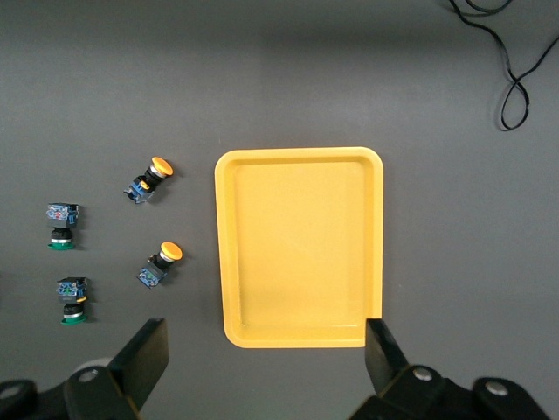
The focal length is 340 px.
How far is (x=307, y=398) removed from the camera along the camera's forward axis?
0.62 m

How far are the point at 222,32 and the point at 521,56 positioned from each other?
1.537 feet

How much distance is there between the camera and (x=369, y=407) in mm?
83

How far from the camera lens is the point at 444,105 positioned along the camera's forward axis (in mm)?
534

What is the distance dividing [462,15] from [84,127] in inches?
24.94

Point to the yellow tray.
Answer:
(301, 249)

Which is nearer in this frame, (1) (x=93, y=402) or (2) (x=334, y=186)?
(1) (x=93, y=402)

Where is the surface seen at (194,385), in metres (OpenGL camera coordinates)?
(-0.163, -0.324, -0.626)

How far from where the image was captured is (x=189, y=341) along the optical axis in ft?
2.02

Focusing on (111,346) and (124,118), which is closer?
(124,118)

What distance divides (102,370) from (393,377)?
0.314 feet

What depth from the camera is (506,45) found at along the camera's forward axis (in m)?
0.52

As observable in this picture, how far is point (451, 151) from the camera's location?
0.54 metres

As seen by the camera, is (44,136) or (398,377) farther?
(44,136)

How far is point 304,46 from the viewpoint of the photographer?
531 millimetres

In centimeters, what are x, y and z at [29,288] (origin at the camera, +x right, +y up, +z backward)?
(-46.2, -14.1, -61.3)

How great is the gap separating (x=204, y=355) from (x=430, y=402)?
0.60m

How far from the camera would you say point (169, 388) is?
24.78 inches
